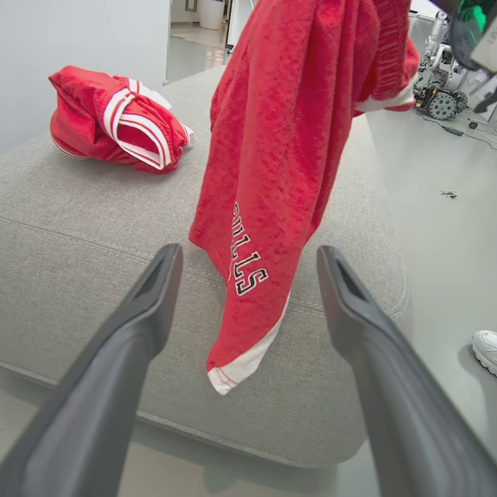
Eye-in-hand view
> Across, is the cloth at (114, 125) bigger than 0.04 meters? Answer yes or no.
yes
> How long do you think the cloth at (114, 125) is?
approximately 0.143 meters
> what is distance of the cloth at (114, 125) to the camera
approximately 0.334 meters
